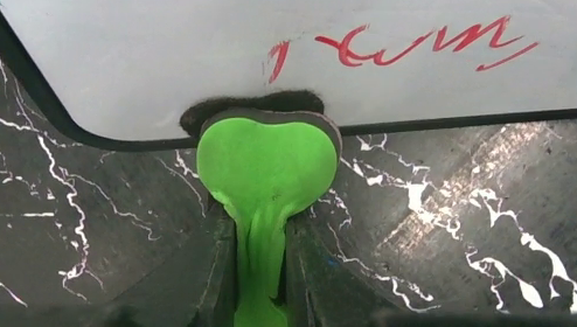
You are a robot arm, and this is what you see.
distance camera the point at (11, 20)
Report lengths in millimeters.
93 mm

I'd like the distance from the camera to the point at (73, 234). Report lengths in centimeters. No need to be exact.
27 cm

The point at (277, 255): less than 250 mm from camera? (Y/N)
Y

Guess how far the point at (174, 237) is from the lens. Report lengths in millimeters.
261 mm

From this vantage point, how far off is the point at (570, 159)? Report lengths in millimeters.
243 mm

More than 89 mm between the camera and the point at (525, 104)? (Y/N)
Y

